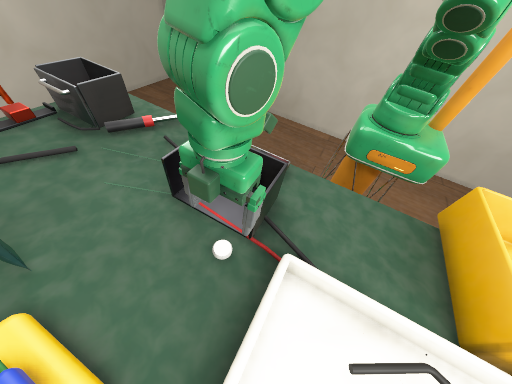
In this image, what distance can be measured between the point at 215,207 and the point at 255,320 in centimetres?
27.2

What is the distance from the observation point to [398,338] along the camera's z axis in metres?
0.358

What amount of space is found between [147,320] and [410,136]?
0.876m

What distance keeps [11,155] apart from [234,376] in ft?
2.562

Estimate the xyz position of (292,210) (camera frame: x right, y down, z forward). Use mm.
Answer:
(101, 51, 535)

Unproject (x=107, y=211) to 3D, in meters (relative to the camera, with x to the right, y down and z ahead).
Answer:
(-0.353, 0.046, 0.461)

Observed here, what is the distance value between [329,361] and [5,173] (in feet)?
2.771

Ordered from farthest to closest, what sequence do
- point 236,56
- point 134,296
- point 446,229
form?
point 446,229 → point 134,296 → point 236,56

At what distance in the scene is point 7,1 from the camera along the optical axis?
1371 millimetres

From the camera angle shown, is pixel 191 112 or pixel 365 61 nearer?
pixel 191 112

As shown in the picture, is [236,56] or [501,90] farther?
[501,90]

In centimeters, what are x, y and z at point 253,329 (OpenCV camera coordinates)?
(-0.4, 21.1, 29.7)

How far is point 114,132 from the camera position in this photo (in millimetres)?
655

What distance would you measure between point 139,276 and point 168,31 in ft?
1.320

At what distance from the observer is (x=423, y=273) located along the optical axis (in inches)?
18.19

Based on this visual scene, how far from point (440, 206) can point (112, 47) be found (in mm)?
3576

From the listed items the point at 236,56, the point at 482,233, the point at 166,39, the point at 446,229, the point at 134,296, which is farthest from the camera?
the point at 446,229

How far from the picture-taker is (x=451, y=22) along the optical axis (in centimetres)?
37.6

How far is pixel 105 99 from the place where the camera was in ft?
2.086

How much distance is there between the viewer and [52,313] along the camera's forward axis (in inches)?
12.79

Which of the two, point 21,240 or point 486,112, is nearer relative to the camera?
point 21,240

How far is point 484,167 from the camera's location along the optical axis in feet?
5.975

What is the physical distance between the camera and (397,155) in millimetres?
663
